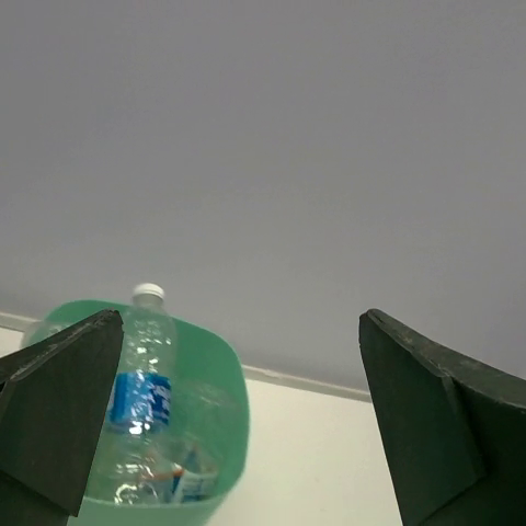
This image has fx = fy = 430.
How far is the bottle @ (130, 471) beyond where the jaws currently end, along the gripper axis (cm)?
1.6 centimetres

Lateral offset, tool tip to the bottle @ (130, 471)?
[A] 10.5 centimetres right
[B] 10.5 centimetres left
[B] 10.5 centimetres left

